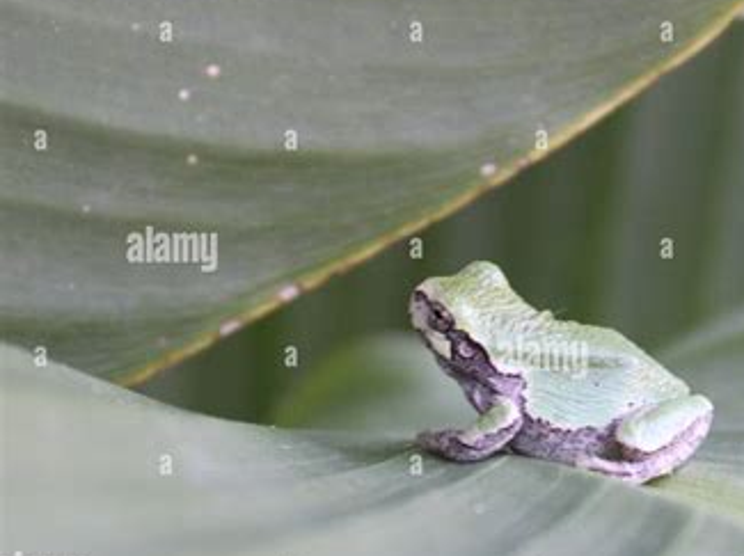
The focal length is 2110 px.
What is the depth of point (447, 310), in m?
0.200
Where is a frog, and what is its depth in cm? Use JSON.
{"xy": [552, 383], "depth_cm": 20.1}
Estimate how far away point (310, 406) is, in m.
0.236
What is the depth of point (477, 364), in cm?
20.2
